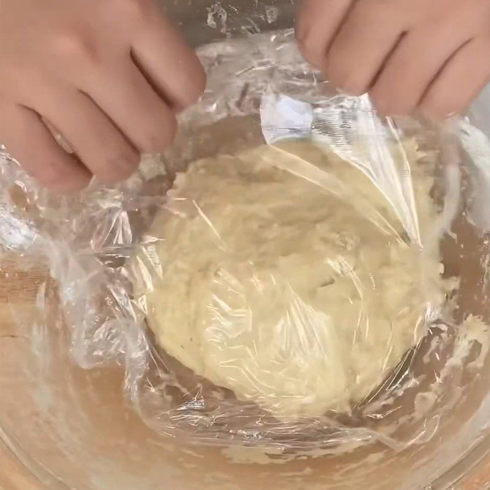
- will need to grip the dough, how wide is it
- The dough: about 5.7 inches.
